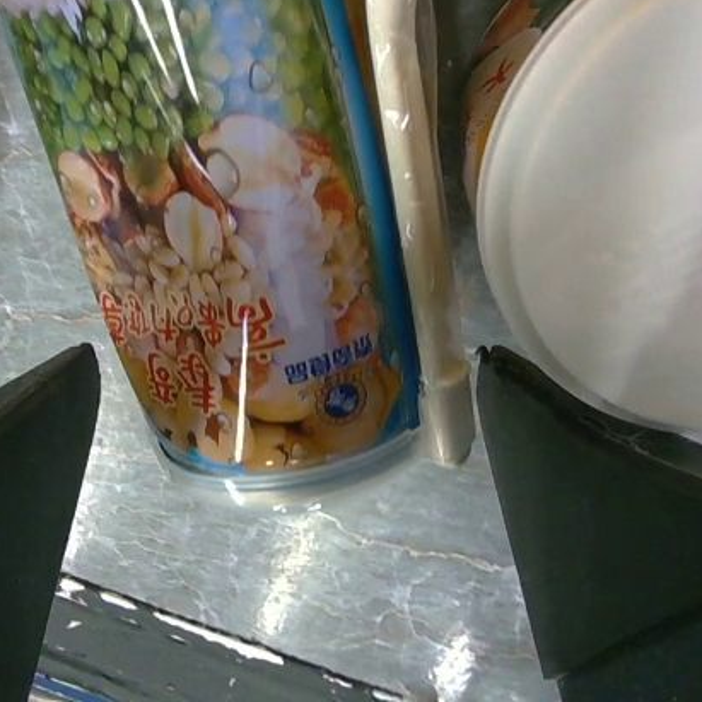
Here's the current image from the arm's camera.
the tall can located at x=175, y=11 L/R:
left
